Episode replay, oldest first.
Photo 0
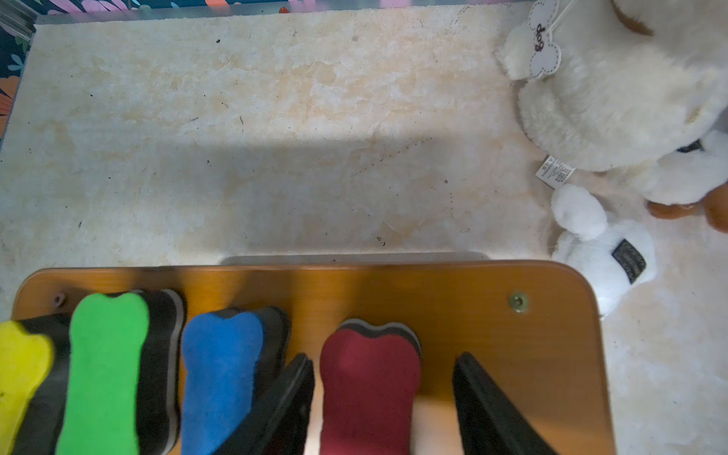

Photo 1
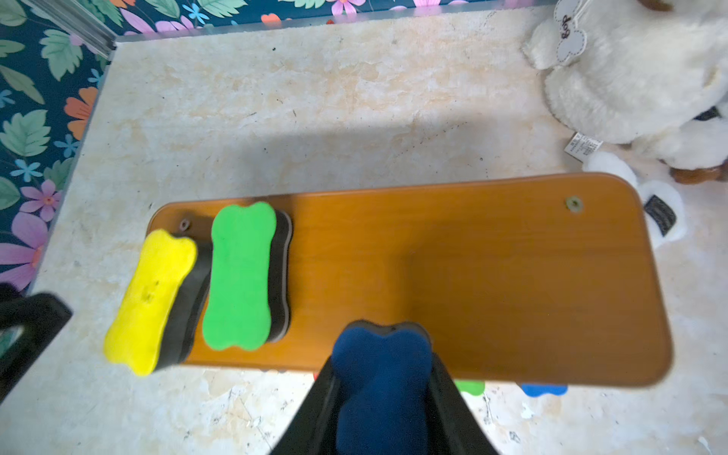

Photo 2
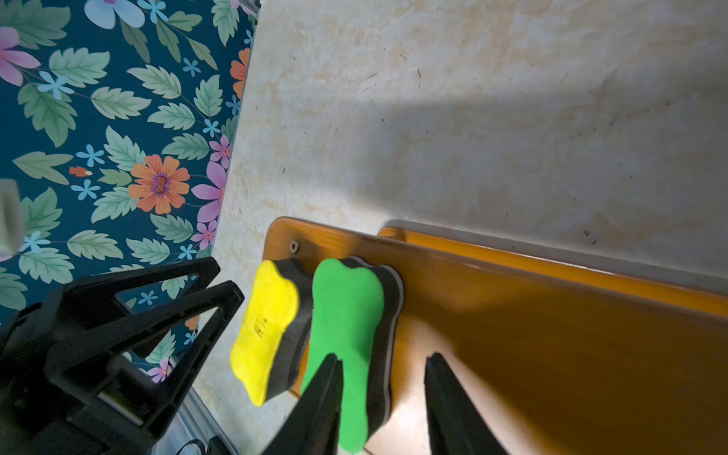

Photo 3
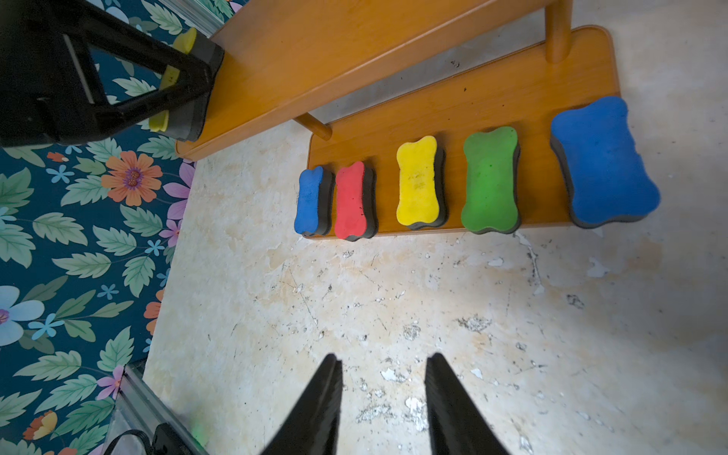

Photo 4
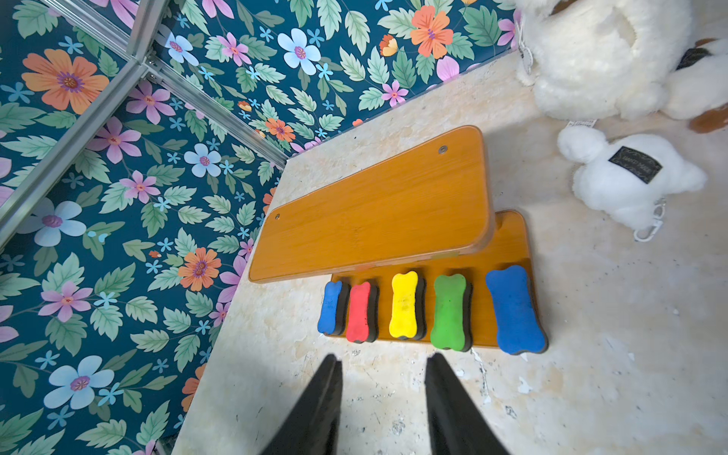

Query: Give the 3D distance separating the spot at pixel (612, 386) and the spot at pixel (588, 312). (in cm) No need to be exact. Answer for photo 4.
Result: 5
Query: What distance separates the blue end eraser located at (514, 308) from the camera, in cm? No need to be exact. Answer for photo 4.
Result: 23
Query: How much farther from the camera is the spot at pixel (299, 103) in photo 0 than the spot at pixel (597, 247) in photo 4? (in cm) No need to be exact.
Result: 7
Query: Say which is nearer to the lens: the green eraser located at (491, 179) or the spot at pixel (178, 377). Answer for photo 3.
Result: green eraser located at (491, 179)
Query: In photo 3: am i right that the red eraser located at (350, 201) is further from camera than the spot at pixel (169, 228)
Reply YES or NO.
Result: NO
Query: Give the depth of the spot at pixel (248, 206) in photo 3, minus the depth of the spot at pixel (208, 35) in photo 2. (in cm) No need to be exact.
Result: -10
